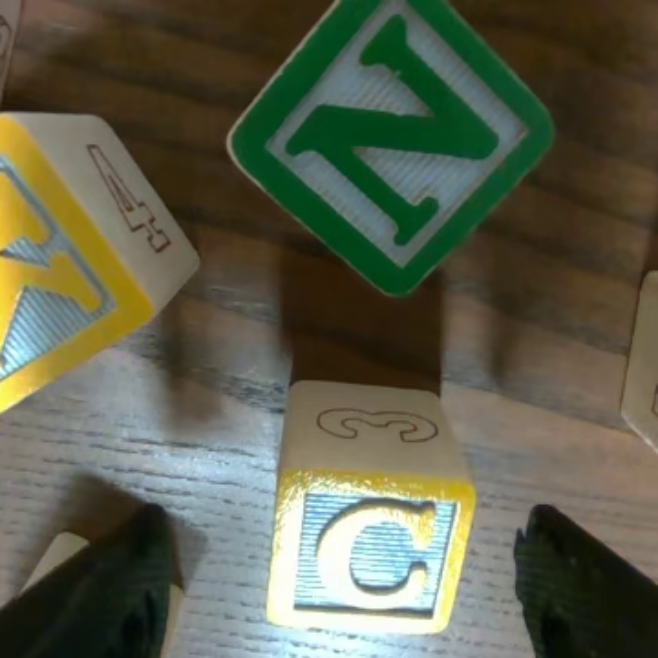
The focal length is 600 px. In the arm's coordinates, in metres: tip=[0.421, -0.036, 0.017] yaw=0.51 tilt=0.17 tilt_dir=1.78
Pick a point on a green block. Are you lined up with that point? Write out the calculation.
Green block: at (392, 136)
Where the gripper would land: (334, 539)
Offset right in the image ≈ 0.006 m
Offset up in the image ≈ 0.061 m
Image right, in the arm's axes = (cos(yaw), sin(yaw)) = (cos(0.51), sin(0.51)) = (0.873, 0.488)
Image up, in the arm's axes = (-sin(yaw), cos(yaw)) = (-0.488, 0.873)
Move = offset right × image right + offset up × image up = 0.006 × (0.873, 0.488) + 0.061 × (-0.488, 0.873) = (-0.025, 0.056) m
Target = tip + move = (0.421, -0.036) + (-0.025, 0.056) = (0.396, 0.020) m
Length of the move = √((-0.025)² + 0.056²) = 0.061 m
Lined up (within 0.02 m)? 0.061 ≥ 0.02, so no
